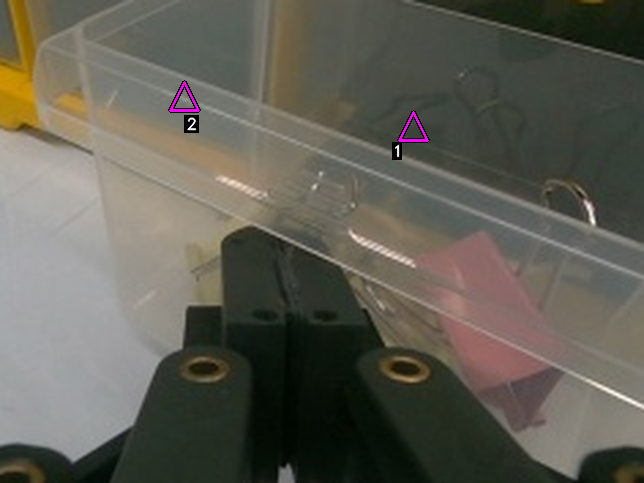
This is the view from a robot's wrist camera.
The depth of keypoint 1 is 20 cm.
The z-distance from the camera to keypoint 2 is 9 cm.
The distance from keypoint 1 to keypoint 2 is 12 cm.
